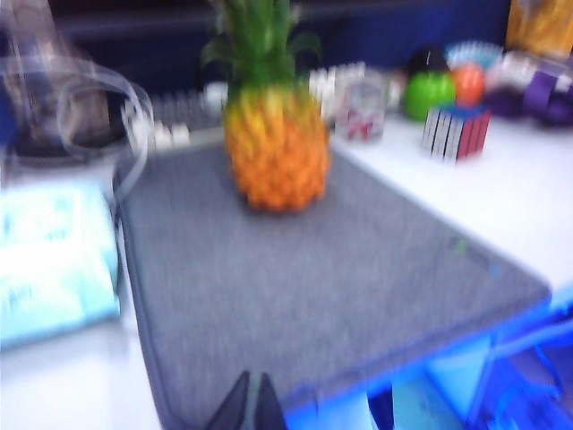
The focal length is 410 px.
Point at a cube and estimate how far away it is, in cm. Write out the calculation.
Location: (457, 129)
Endpoints: (426, 125), (484, 137)
Apparent size = √((484 - 426)² + (137 - 125)²) = 59 px
Actual size ≈ 7.7 cm
Depth = focal length × actual size / apparent size = 410 × 7.7 / 59 = 53.5 cm
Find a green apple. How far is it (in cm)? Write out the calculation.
Location: (431, 89)
Endpoints: (405, 96), (455, 96)
Apparent size = 455 - 405 = 50 px
Actual size ≈ 7.6 cm
Depth = focal length × actual size / apparent size = 410 × 7.6 / 50 = 62.3 cm
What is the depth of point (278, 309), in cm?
27.7
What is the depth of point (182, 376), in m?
0.228
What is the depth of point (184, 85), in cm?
70.9
